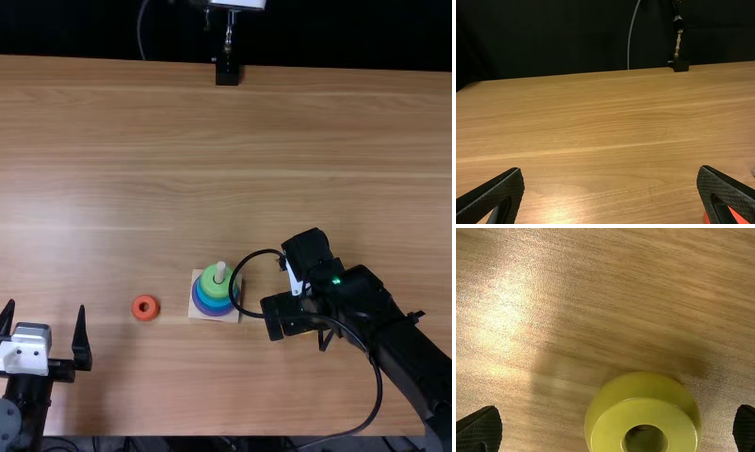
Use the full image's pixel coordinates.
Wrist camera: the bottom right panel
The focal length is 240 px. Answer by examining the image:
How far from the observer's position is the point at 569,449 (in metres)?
0.125

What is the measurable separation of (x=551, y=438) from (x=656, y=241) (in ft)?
0.343

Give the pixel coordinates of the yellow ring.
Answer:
(609, 443)

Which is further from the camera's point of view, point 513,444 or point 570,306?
point 513,444

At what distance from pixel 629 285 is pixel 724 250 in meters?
0.039

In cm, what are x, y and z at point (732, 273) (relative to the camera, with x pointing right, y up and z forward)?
(5.0, 2.6, 9.2)

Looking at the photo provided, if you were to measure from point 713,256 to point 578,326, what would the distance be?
0.060 metres

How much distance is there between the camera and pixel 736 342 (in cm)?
10.1

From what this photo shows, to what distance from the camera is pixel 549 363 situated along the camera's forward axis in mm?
110

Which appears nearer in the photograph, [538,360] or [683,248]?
[683,248]

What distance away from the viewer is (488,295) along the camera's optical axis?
102mm

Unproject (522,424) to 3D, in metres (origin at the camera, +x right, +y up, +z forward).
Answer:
(-0.041, -0.041, 0.122)

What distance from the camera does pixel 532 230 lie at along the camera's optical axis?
9.2 centimetres

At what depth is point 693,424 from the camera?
9.1 centimetres

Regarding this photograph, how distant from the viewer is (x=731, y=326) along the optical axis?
0.099m

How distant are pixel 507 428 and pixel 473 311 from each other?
2.36 inches

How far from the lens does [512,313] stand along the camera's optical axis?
0.339 ft
